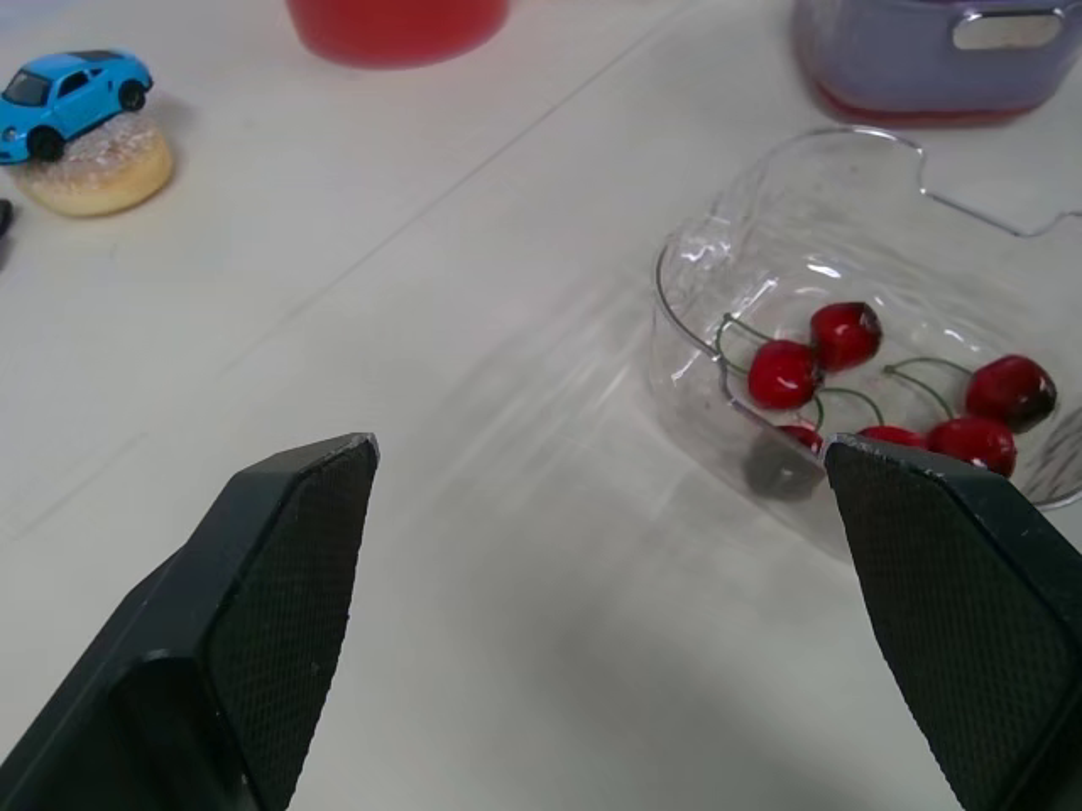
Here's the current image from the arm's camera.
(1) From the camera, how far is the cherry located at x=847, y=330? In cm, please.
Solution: About 27.9 cm.
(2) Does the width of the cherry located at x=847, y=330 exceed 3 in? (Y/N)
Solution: N.
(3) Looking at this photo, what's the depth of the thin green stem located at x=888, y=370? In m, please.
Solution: About 0.297 m.
